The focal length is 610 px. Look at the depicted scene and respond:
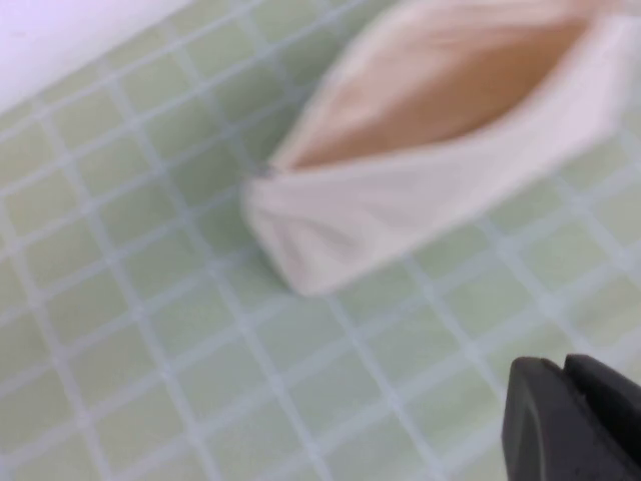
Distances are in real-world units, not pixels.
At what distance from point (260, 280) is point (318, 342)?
4.5 cm

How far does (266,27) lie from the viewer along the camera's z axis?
1.224 feet

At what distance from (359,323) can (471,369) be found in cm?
5.8

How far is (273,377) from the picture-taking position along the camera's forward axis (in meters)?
0.298

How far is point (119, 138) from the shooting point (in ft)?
1.157

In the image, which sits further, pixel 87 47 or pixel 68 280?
pixel 87 47

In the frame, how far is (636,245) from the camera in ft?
1.040

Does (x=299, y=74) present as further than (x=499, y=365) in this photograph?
Yes

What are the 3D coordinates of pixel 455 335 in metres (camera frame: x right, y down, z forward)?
(0.068, 0.040, 0.301)

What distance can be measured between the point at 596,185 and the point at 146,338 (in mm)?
250

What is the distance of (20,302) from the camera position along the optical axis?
1.050 ft

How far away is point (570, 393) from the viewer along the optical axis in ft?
0.311

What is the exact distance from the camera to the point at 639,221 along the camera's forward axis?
321 mm

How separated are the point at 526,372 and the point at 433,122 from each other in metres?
0.239

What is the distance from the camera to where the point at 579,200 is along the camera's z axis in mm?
326

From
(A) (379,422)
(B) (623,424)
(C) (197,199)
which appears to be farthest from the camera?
(C) (197,199)

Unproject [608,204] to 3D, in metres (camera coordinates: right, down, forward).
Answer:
(0.154, -0.026, 0.325)

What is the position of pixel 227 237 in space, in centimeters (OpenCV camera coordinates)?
(-4.8, -0.9, 32.7)

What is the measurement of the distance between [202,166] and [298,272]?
0.092 metres

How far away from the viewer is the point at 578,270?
31.3cm

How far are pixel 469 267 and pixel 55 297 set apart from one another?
8.47 inches

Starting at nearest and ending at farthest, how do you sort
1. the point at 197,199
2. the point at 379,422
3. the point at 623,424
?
the point at 623,424, the point at 379,422, the point at 197,199

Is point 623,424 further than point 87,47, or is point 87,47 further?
point 87,47
